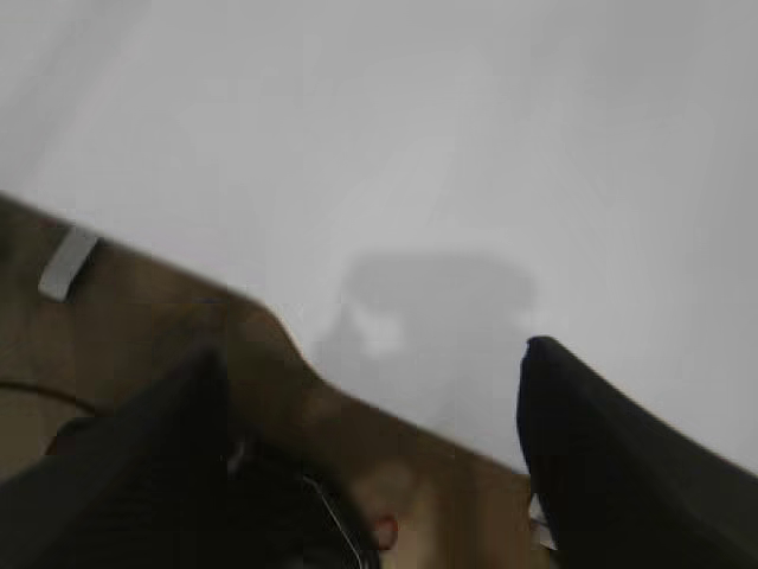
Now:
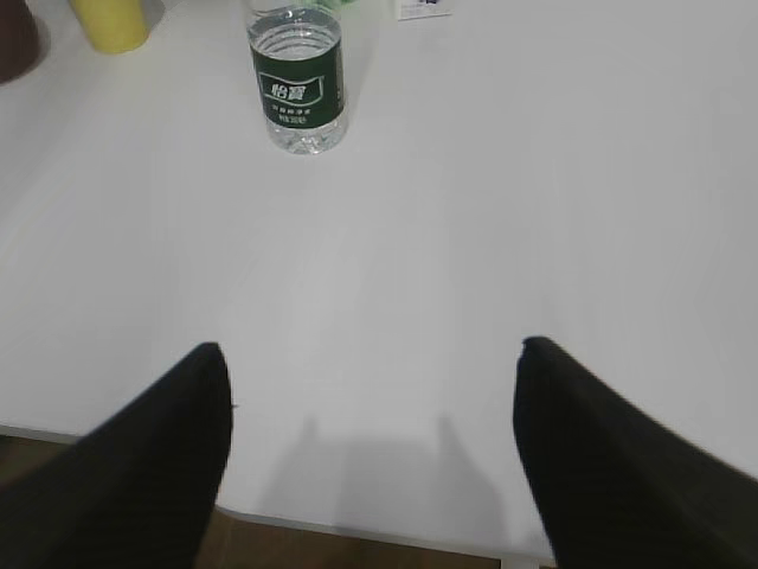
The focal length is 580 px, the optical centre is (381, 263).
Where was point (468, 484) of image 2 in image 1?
hidden
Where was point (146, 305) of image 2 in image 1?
[263, 165]
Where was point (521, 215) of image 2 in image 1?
[725, 149]
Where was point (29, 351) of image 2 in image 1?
[141, 189]
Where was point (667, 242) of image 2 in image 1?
out of view
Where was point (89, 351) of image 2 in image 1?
[200, 204]
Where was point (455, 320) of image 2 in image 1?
[604, 267]
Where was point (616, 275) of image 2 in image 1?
out of view
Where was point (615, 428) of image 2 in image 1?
on the gripper
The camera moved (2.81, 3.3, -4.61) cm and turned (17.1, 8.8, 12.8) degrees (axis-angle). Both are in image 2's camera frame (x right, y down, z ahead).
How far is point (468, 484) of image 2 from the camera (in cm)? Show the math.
Match in image 1: hidden, so can't triangulate
Depth by eye ≈ 27.0 cm
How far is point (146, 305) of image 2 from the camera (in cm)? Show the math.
Match in image 1: (263, 165)
Lens distortion: small
Without the rotation = (263, 165) rotated by (-17.1, -8.8, -12.8) degrees = (166, 378)
Disparity in y = 378 - 305 = 73 px
Pixels from centre = 378 - 263 = 115 px
Depth = (focal length × move down - pixels from centre × move ahead) / disparity = (580 × 3.3 - 115 × (-4.61)) / 73 = (1914 - (-530.15)) / 73 = 2444.15 / 73 = 33.5 cm
